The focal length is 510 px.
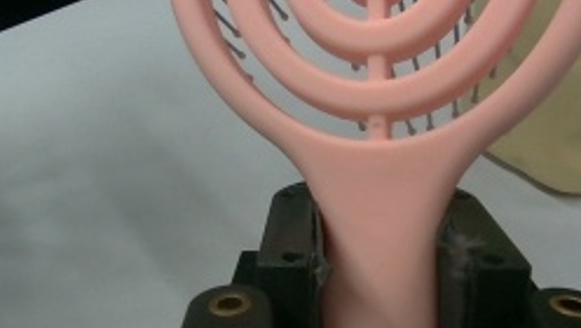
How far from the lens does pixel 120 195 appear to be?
287 mm

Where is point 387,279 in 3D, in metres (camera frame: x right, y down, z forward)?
(0.014, 0.017, 0.072)

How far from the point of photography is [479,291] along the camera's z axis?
6.3cm

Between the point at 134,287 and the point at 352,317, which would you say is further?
the point at 134,287

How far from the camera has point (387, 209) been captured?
0.07 m

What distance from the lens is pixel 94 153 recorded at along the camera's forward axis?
1.050ft

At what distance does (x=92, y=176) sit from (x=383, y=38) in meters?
0.27

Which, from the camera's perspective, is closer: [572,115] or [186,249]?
[572,115]

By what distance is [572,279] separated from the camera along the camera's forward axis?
201mm

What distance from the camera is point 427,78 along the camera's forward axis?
7.0cm

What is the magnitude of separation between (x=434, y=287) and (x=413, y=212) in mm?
12

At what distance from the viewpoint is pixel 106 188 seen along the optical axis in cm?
29.4

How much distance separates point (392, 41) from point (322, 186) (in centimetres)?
2.3

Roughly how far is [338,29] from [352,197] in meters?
0.02

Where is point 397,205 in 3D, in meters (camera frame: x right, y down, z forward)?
(0.016, 0.006, 0.073)

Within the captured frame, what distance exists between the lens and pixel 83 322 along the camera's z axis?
229mm

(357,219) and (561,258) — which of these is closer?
(357,219)

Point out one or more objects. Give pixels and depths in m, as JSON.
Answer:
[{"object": "brush handle", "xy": [376, 258], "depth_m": 0.072}]
